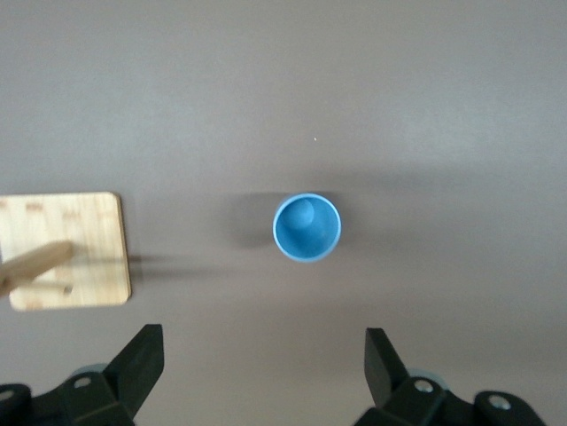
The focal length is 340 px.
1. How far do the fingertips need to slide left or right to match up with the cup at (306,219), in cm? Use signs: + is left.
-4
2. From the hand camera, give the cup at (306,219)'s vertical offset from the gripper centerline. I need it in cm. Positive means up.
3
